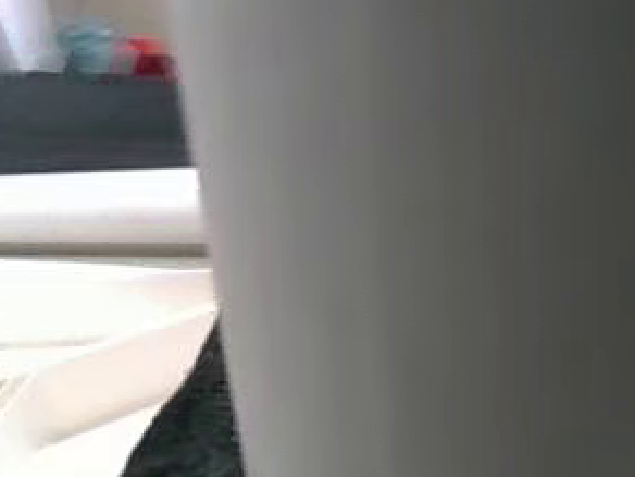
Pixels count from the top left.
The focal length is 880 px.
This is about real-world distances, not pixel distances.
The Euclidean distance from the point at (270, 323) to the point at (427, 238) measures 1.5 centimetres.
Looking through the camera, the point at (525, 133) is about 4.5 centimetres away.
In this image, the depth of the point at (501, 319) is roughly 5.0 centimetres.
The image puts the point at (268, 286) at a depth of 5.9 centimetres.
